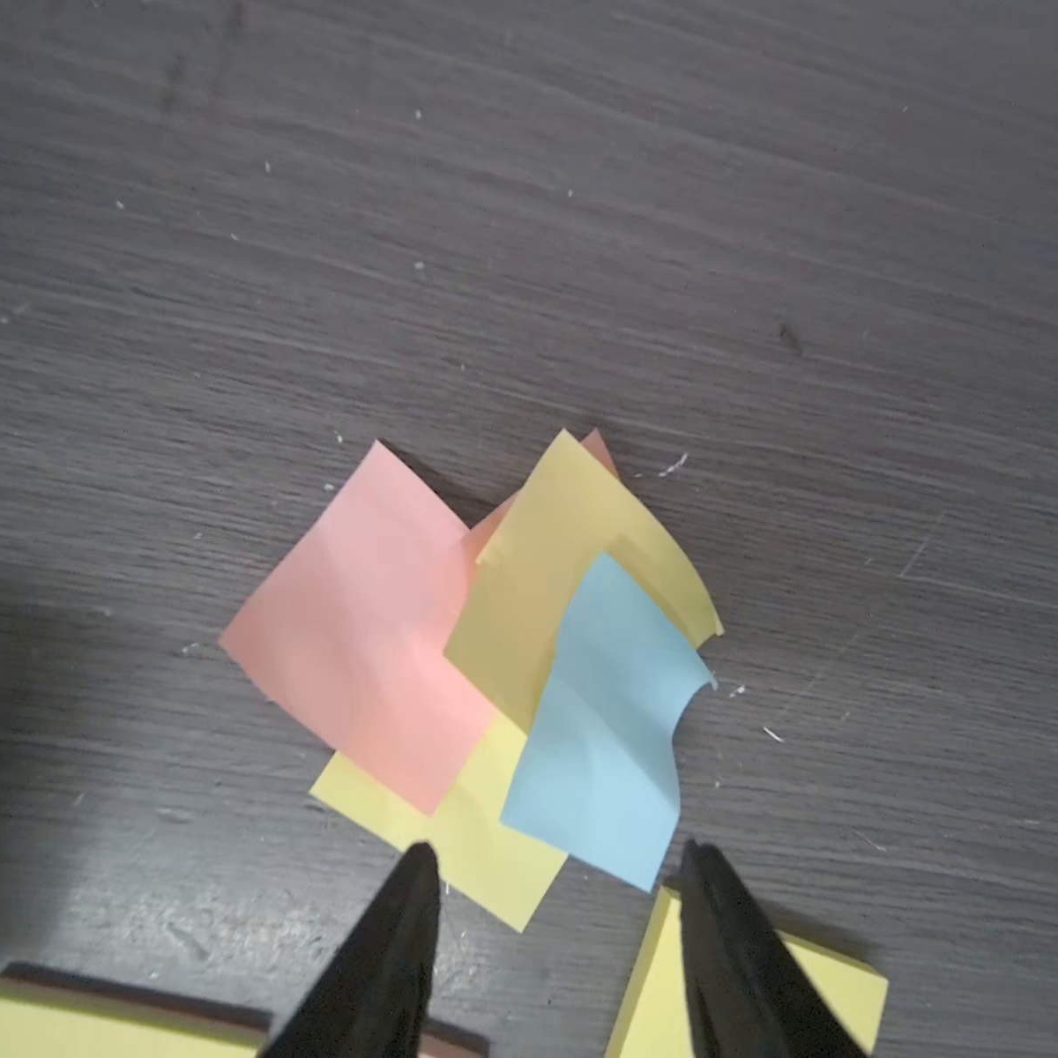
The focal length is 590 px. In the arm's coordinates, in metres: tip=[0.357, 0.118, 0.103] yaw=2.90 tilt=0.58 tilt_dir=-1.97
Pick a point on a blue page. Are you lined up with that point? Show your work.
Blue page: pixel (594, 791)
Where the gripper would land: (553, 773)
Offset right in the image: about 0.012 m
Offset up in the image: about -0.005 m
Image right, in the arm's axes = (cos(yaw), sin(yaw)) = (cos(2.90), sin(2.90)) = (-0.971, 0.239)
Image up, in the arm's axes = (-sin(yaw), cos(yaw)) = (-0.239, -0.971)
Move = offset right * image right + offset up * image up = 0.012 * (-0.971, 0.239) + (-0.005) * (-0.239, -0.971) = (-0.010, 0.008) m
Goal = tip + move = (0.357, 0.118) + (-0.010, 0.008) = (0.347, 0.126) m
Length of the move = sqrt((-0.010)^2 + 0.008^2) = 0.013 m
Lined up (within 0.02 m)? 0.013 < 0.02, so yes
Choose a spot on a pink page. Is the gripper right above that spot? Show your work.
Pink page: pixel (335, 637)
Where the gripper would land: (553, 773)
Offset right in the image: about -0.061 m
Offset up in the image: about 0.030 m
Image right, in the arm's axes = (cos(yaw), sin(yaw)) = (cos(2.90), sin(2.90)) = (-0.971, 0.239)
Image up, in the arm's axes = (-sin(yaw), cos(yaw)) = (-0.239, -0.971)
Move = offset right * image right + offset up * image up = -0.061 * (-0.971, 0.239) + 0.030 * (-0.239, -0.971) = (0.052, -0.044) m
Goal = tip + move = (0.357, 0.118) + (0.052, -0.044) = (0.409, 0.074) m
Length of the move = sqrt(0.052^2 + (-0.044)^2) = 0.068 m
Lined up (within 0.02 m)? 0.068 >= 0.02, so no
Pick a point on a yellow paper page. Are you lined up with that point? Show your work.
Yellow paper page: pixel (577, 516)
Where the gripper would land: (553, 773)
Offset right in the image: about 0.007 m
Offset up in the image: about 0.064 m
Image right, in the arm's axes = (cos(yaw), sin(yaw)) = (cos(2.90), sin(2.90)) = (-0.971, 0.239)
Image up, in the arm's axes = (-sin(yaw), cos(yaw)) = (-0.239, -0.971)
Move = offset right * image right + offset up * image up = 0.007 * (-0.971, 0.239) + 0.064 * (-0.239, -0.971) = (-0.022, -0.060) m
Goal = tip + move = (0.357, 0.118) + (-0.022, -0.060) = (0.335, 0.058) m
Length of the move = sqrt((-0.022)^2 + (-0.060)^2) = 0.064 m
Lined up (within 0.02 m)? 0.064 >= 0.02, so no
